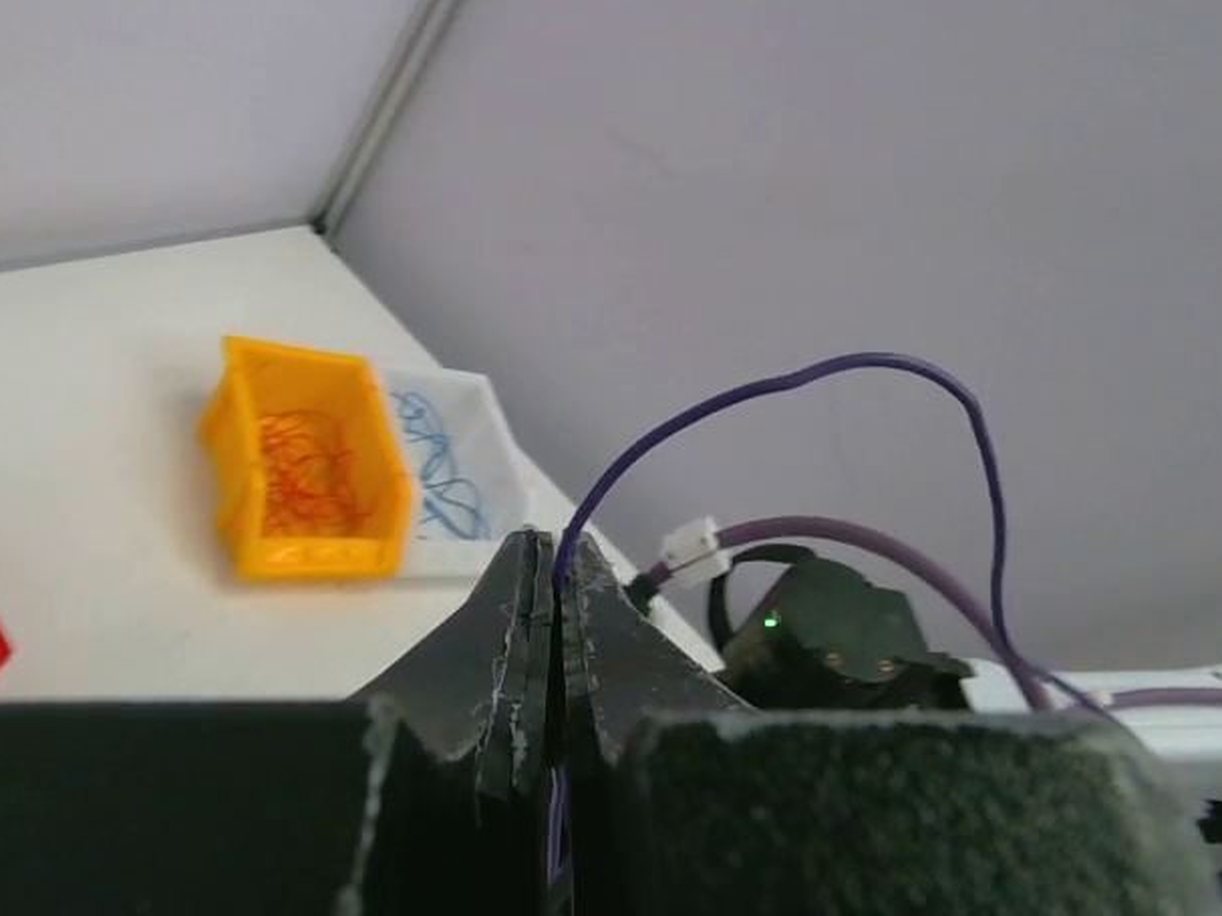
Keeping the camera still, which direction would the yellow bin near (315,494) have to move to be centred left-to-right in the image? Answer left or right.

right

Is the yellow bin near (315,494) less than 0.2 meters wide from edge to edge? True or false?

True.

